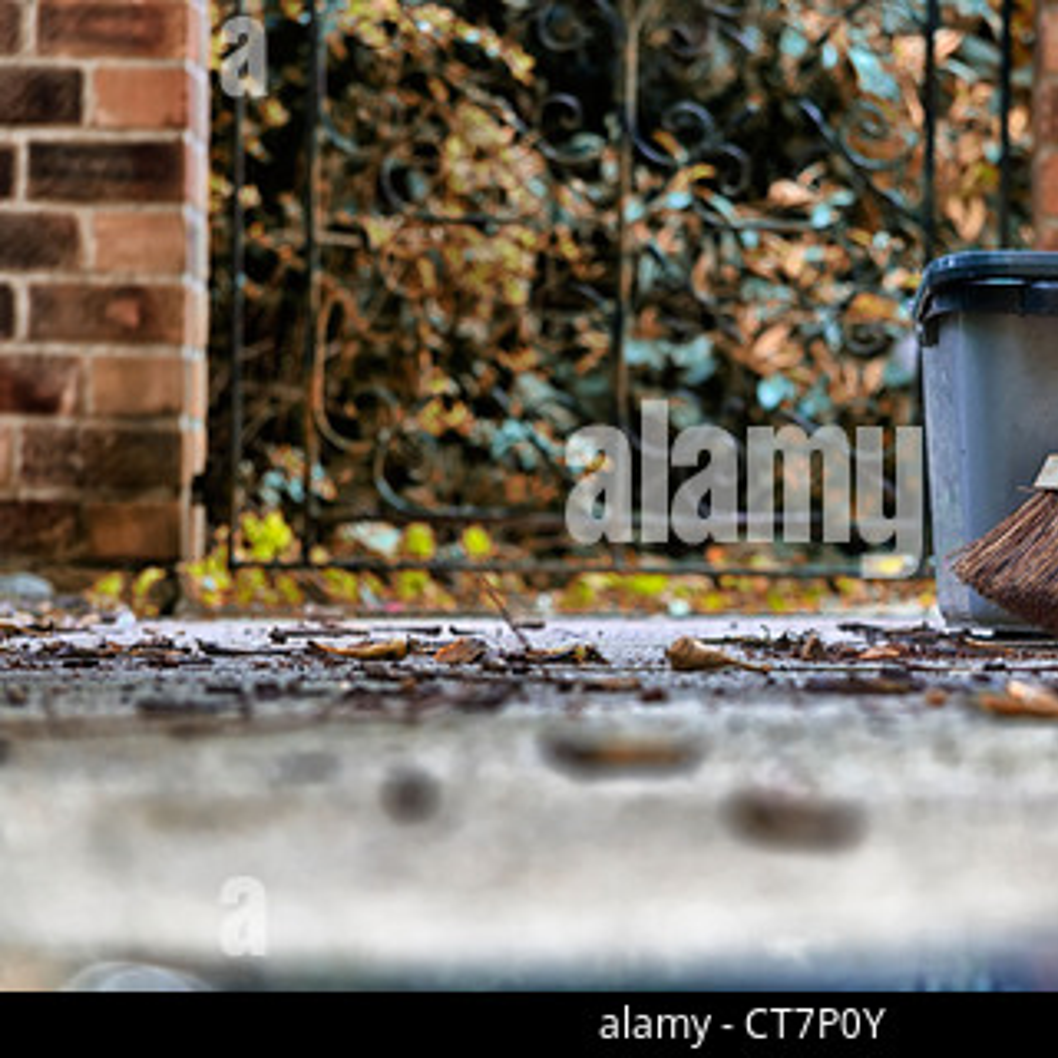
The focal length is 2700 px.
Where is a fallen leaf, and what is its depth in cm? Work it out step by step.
Location: (619, 752)
Edge pixels: (543, 748), (699, 755)
Apparent span = sqrt((699 - 543)^2 + (755 - 748)^2) = 156 px
Actual span ≈ 8.2 cm
Distance = focal length * actual span / apparent span = 2700 * 8.2 / 156 = 141.9 cm
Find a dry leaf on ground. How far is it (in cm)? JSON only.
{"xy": [1046, 702], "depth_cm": 157.0}
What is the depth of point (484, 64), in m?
3.645
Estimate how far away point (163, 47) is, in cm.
309.4
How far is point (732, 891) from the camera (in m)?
1.353
